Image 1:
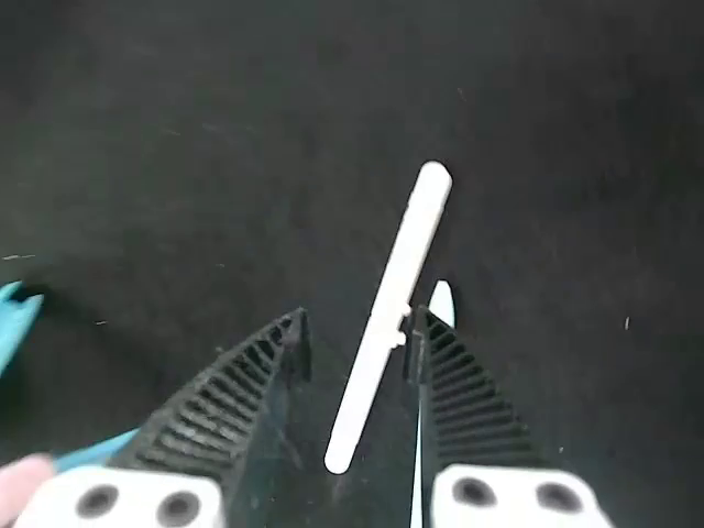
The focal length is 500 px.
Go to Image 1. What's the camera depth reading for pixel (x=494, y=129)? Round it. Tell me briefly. I'd say 22 cm.
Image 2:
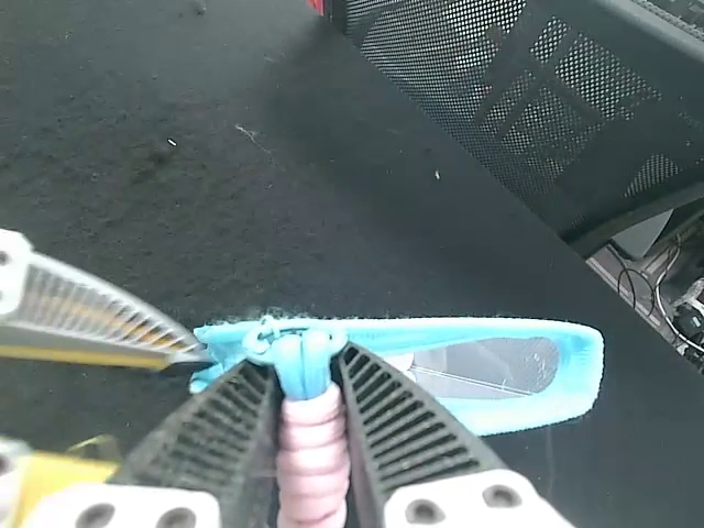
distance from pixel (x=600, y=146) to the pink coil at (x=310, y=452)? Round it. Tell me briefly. It comes to 45 cm.
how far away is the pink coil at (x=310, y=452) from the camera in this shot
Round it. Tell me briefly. Depth: 11 cm.
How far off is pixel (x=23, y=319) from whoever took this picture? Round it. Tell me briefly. I'd say 13 cm.
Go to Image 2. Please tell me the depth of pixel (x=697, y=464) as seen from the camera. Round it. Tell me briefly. I'd estimate 38 cm.
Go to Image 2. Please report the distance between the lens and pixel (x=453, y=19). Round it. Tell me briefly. 47 cm.
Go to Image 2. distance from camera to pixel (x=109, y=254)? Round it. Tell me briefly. 34 cm.
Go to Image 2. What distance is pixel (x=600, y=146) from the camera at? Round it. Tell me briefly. I'd estimate 47 cm.
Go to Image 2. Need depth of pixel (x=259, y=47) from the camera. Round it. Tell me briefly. About 49 cm from the camera.
